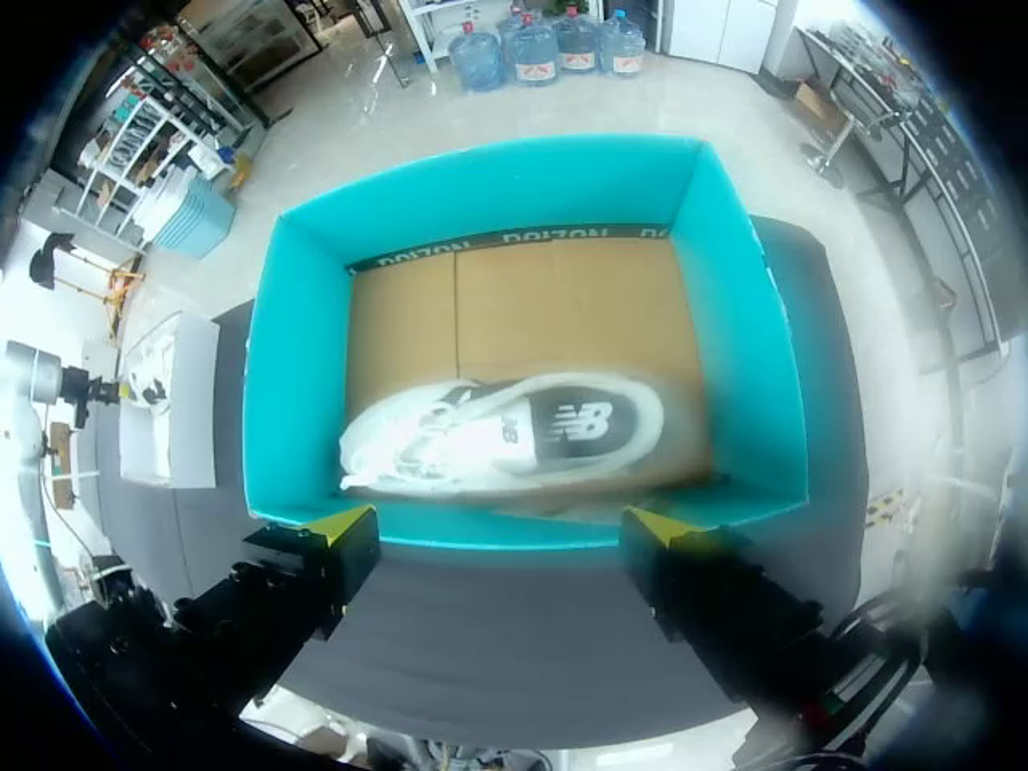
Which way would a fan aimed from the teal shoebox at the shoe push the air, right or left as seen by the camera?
left
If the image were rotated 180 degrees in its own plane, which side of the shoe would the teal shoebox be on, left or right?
left
